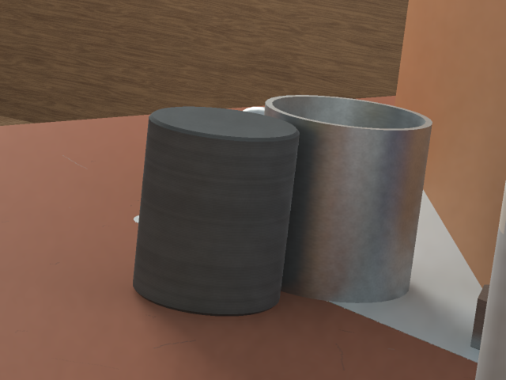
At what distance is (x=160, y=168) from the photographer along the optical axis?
1.969 feet

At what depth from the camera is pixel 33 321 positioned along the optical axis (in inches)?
22.61

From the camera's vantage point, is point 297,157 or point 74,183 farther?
point 74,183

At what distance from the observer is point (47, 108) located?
455.4 centimetres

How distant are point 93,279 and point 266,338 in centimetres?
9.0

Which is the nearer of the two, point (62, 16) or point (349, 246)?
point (349, 246)

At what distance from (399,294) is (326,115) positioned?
0.093m

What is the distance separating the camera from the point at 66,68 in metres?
4.503

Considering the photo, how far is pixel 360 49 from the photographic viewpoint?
4107mm

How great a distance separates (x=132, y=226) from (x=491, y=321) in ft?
0.900

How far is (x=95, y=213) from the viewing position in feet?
2.432

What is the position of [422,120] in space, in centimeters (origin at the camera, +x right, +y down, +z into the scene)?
(7.5, -3.1, 66.6)

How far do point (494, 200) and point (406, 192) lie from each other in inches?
2.27

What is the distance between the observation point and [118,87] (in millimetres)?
4439

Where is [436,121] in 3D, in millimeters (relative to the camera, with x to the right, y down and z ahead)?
(105, -39, 857)

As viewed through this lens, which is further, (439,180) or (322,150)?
(439,180)

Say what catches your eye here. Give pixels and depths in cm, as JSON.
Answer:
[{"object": "cylinder", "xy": [214, 210], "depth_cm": 59.3}]

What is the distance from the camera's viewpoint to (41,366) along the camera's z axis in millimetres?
528
